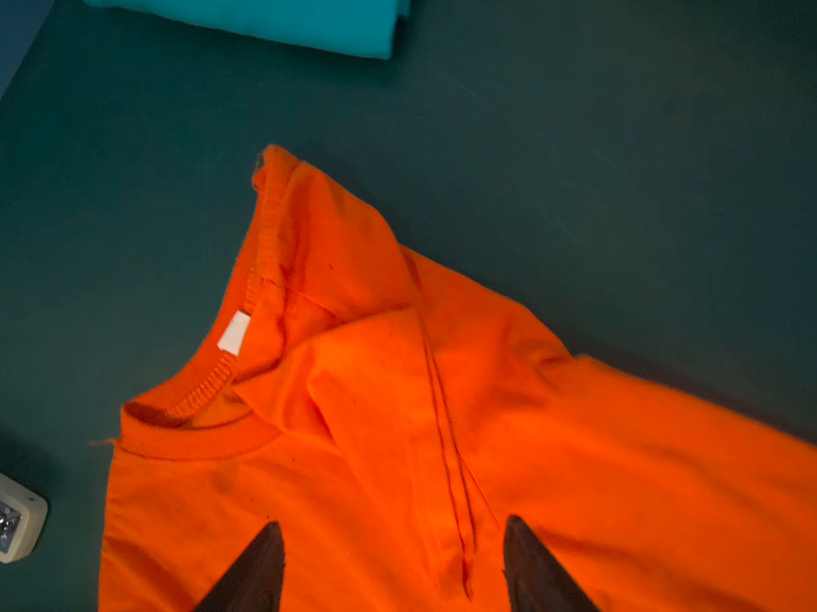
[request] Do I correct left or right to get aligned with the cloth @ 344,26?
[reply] I'd say left.
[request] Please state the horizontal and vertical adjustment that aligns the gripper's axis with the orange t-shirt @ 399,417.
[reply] Shift 4 millimetres to the right and 60 millimetres down.
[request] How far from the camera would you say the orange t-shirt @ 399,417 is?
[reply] Depth: 210 millimetres.
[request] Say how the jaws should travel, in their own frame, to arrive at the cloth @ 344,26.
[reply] In the end effector's frame, the offset from the fingertips to the cloth @ 344,26 is 29 millimetres to the left, 143 millimetres up and 210 millimetres forward.
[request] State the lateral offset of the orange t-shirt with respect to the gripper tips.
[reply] About 4 millimetres to the right, I think.
